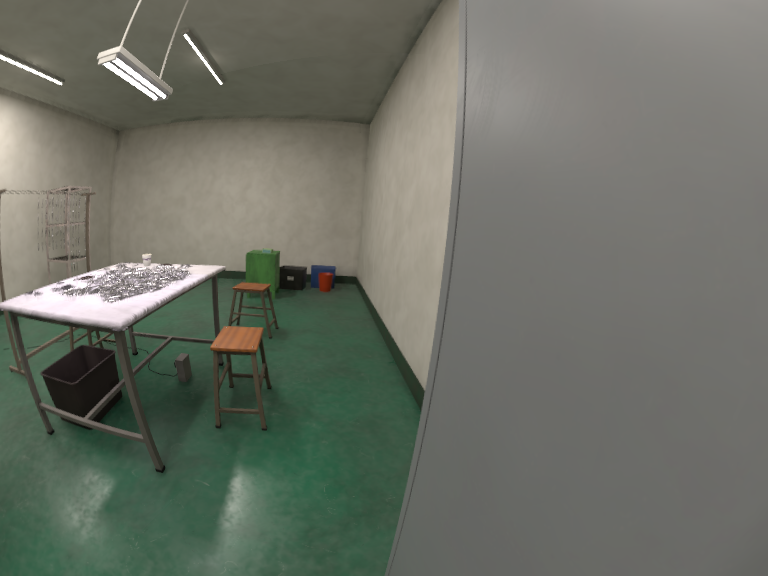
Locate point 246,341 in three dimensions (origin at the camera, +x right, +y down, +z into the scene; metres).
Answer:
(-0.688, 0.268, 1.374)

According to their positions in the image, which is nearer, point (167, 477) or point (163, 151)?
point (167, 477)

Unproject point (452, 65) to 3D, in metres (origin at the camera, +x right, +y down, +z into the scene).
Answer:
(0.393, -1.275, 1.353)

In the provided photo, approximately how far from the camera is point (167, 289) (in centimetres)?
111.9

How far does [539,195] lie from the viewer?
0.192 metres

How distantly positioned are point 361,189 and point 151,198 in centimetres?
386.5

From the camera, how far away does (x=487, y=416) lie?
0.245 m

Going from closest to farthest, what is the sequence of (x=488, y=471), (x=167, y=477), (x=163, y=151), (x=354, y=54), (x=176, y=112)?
(x=488, y=471), (x=167, y=477), (x=354, y=54), (x=176, y=112), (x=163, y=151)

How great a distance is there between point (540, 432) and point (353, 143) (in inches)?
202.82

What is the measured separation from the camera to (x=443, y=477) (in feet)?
1.035

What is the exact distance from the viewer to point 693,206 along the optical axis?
0.078 m

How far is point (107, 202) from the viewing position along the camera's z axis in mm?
3730

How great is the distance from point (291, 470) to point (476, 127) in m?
1.373

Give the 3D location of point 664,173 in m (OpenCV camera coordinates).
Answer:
(0.135, -0.055, 0.091)

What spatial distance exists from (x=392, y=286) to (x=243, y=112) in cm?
388.0

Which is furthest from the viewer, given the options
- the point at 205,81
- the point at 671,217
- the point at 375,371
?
the point at 205,81

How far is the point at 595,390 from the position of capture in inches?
5.29

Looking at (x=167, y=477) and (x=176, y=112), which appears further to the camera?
(x=176, y=112)

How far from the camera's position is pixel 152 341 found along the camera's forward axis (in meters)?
2.020

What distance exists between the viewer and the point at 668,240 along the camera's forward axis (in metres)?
0.094

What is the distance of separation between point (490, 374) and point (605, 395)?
12.7cm

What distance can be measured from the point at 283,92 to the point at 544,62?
4191mm
